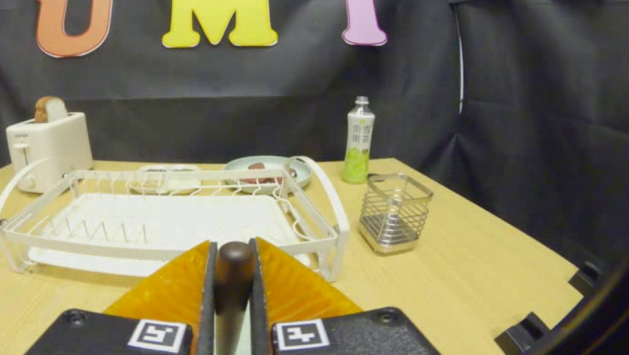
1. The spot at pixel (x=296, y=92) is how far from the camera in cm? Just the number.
85.1
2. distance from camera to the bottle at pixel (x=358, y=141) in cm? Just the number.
65.2
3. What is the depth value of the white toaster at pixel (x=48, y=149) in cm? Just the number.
38.3
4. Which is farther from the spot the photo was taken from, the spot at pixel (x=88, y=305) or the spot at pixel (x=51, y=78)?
spot at pixel (x=51, y=78)
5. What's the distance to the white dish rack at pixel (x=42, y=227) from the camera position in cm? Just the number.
29.6
